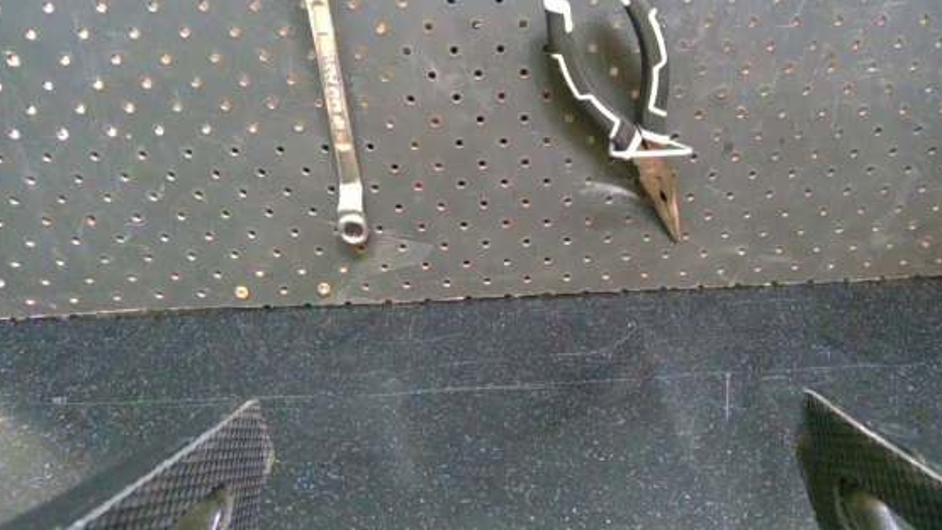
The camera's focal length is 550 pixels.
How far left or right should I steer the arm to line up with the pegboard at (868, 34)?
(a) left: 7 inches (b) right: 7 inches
b

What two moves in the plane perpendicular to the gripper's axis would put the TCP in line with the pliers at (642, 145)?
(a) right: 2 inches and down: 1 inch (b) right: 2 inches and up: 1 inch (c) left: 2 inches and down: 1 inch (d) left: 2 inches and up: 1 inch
a

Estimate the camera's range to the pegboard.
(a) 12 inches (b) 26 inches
a

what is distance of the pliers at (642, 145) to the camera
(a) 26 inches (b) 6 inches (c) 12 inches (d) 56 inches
c

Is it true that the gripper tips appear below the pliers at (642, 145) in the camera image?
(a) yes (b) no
a

